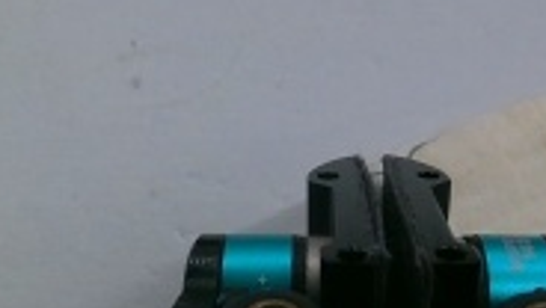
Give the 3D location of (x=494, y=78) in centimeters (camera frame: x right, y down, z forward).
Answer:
(5.7, -1.9, 16.2)

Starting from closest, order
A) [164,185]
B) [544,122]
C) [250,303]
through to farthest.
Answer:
[250,303]
[164,185]
[544,122]

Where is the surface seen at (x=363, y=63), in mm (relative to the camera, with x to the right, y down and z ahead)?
(23, -22, 161)

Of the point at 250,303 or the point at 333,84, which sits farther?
the point at 333,84

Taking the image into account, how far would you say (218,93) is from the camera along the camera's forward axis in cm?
15.1

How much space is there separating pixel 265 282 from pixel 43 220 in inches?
2.51

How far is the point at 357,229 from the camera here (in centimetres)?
8.3

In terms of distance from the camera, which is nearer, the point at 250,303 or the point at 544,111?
the point at 250,303

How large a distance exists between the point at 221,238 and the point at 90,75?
7.8 cm

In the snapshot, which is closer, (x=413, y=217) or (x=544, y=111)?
(x=413, y=217)

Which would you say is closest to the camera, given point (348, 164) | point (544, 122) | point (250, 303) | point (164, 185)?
point (250, 303)

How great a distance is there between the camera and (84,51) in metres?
0.155

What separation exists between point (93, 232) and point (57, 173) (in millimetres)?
16

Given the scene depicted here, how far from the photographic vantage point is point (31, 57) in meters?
0.152

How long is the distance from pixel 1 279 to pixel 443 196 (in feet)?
0.266

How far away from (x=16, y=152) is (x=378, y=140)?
7.8cm

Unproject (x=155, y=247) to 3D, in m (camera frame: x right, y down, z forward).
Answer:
(-0.023, 0.018, 0.127)

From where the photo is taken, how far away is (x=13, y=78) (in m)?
0.148

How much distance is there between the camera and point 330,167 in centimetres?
10.0

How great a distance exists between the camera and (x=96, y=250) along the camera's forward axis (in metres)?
0.125

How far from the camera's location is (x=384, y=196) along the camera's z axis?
0.099 meters

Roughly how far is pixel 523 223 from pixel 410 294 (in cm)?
6.9

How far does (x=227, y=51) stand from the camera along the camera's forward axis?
159 millimetres
